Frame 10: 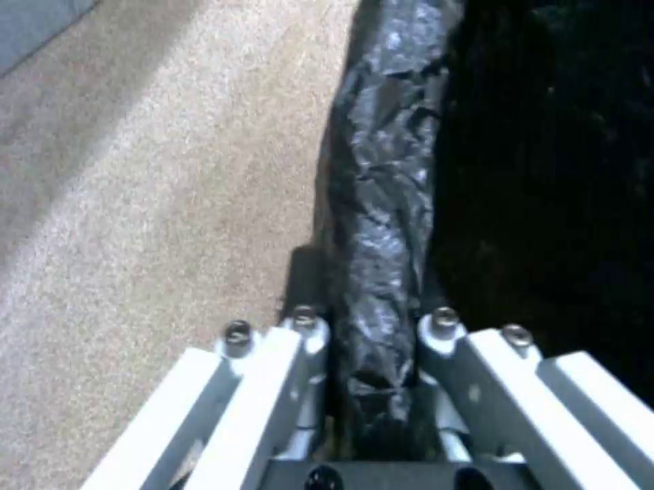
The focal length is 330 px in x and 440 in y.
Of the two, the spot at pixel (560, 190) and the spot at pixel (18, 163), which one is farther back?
The spot at pixel (18, 163)
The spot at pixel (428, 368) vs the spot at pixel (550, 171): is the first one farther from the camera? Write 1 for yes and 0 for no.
0
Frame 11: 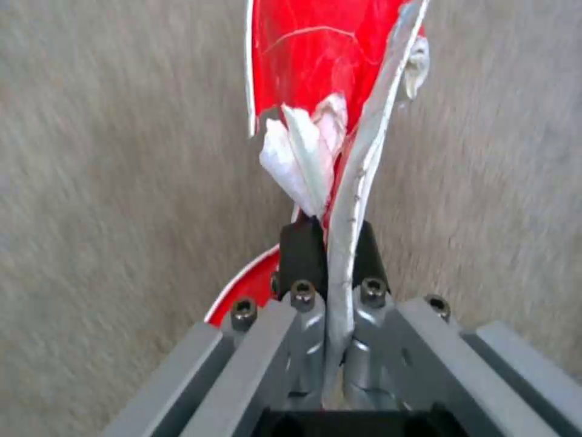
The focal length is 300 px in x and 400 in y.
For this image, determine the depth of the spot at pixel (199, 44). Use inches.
6.8 inches
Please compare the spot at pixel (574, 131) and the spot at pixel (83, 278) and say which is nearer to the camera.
The spot at pixel (83, 278)
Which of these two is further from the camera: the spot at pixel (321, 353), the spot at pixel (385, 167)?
The spot at pixel (385, 167)
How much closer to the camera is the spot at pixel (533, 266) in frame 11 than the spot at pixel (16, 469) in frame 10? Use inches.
2.7 inches
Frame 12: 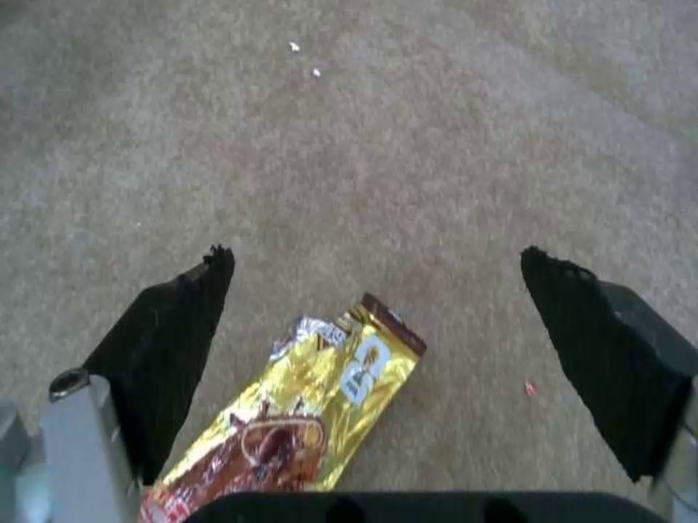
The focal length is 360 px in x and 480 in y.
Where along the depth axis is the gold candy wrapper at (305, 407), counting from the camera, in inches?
8.1 inches
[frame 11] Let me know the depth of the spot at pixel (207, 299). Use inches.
6.1 inches
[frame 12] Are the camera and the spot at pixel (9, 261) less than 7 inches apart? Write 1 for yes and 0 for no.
0
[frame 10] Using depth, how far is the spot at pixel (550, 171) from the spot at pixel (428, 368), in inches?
6.1 inches
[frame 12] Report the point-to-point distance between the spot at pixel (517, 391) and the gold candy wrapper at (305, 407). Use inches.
5.4 inches
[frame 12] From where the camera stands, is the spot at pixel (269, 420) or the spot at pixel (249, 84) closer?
The spot at pixel (269, 420)
